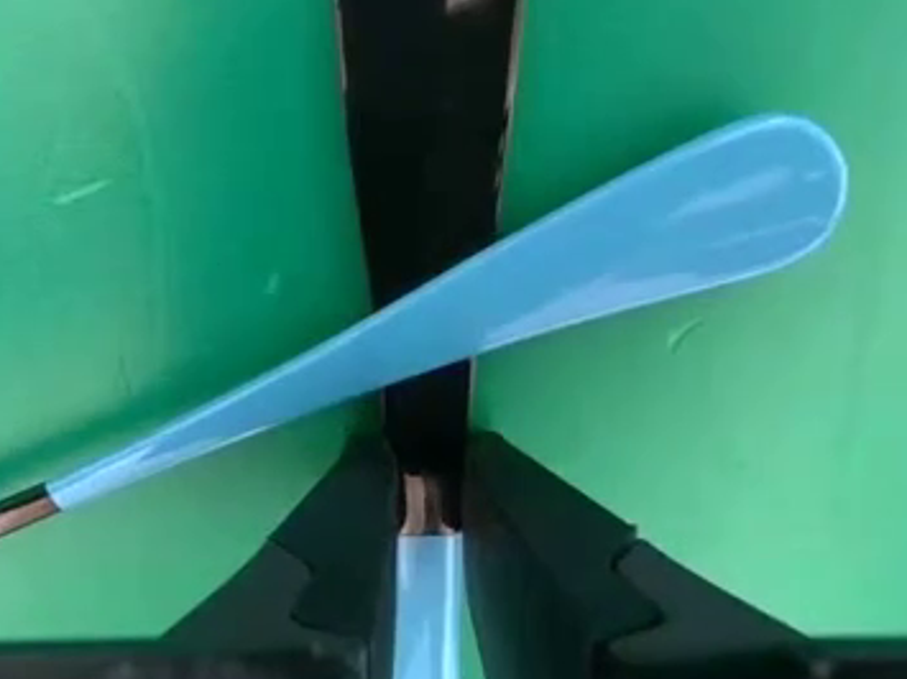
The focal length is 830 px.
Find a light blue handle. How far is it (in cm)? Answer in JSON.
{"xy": [716, 213], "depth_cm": 8.3}
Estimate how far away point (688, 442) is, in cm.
9.4
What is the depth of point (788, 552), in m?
0.101
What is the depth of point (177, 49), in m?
0.074
